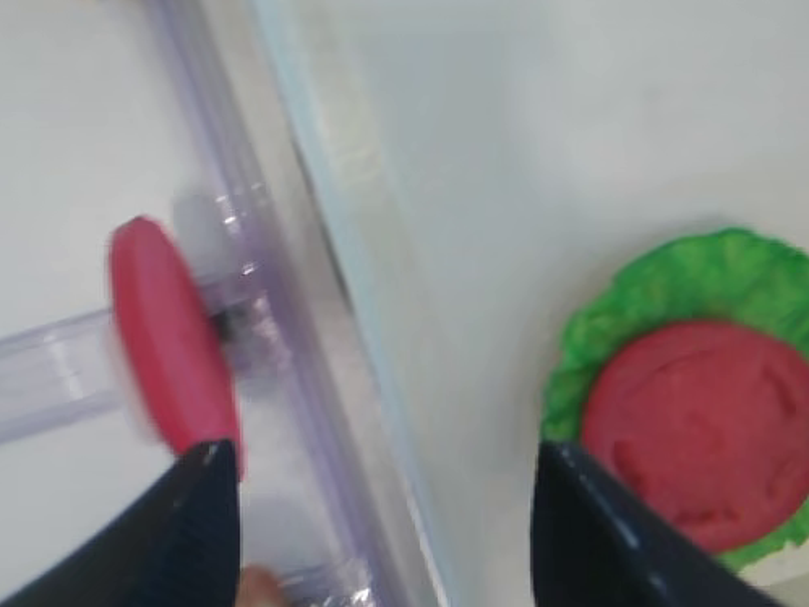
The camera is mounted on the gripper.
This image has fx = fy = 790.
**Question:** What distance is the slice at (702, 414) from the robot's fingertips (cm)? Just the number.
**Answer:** 16.9

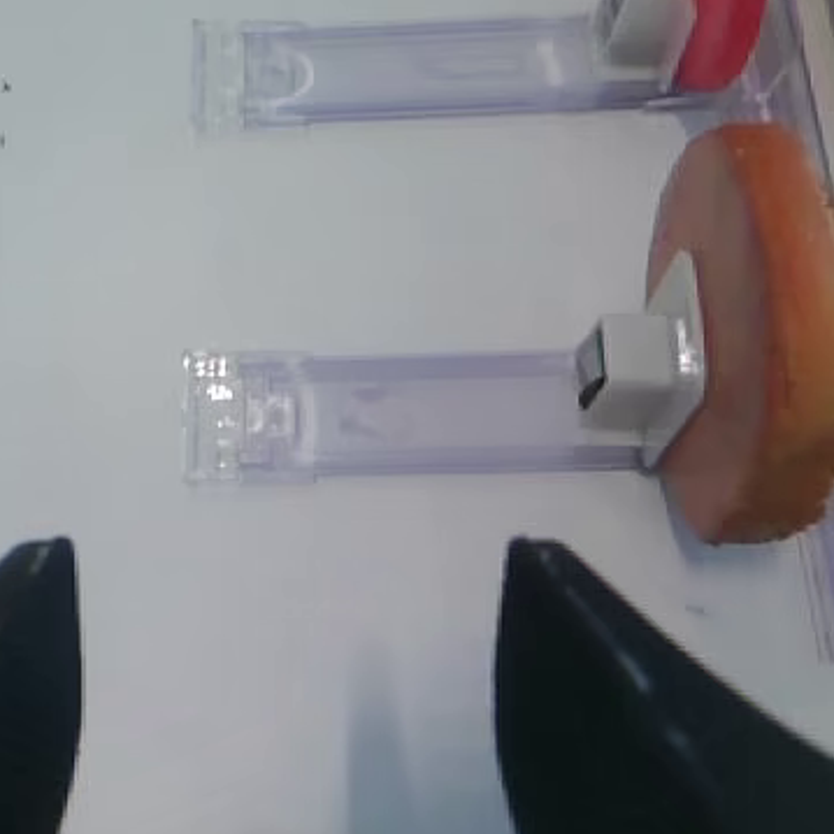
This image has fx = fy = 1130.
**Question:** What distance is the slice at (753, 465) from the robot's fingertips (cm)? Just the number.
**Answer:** 14.6

